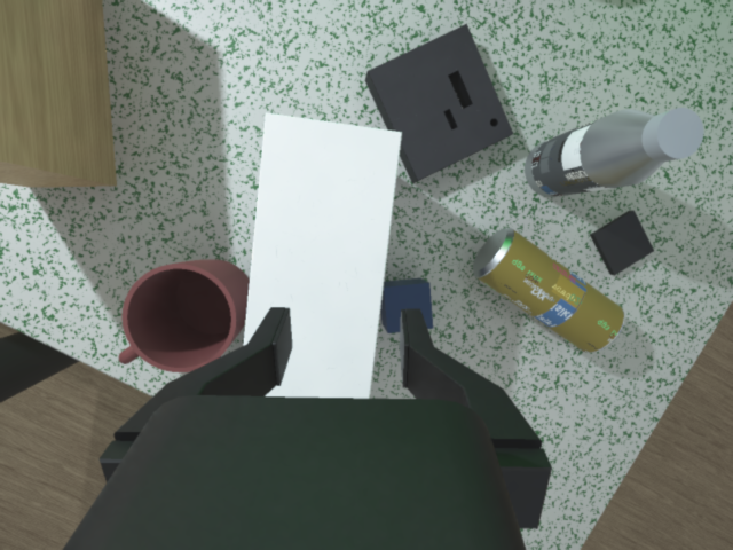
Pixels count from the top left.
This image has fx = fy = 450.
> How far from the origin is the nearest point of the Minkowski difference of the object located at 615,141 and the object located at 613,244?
0.048 m
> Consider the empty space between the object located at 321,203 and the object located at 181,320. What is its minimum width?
0.011 m
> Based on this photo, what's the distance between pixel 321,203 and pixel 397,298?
0.132 m
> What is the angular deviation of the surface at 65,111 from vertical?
0°
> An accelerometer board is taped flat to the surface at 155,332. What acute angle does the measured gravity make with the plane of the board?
1°
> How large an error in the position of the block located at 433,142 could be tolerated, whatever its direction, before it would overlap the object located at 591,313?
0.071 m
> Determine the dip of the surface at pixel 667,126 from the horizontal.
0°
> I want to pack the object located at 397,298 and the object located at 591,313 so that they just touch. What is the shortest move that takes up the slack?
0.045 m
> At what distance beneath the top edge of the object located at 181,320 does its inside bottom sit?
0.091 m
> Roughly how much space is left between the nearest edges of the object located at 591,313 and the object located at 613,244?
0.030 m
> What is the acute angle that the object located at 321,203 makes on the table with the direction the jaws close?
84°
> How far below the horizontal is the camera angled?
82°
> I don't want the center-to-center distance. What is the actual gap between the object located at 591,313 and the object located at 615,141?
0.048 m
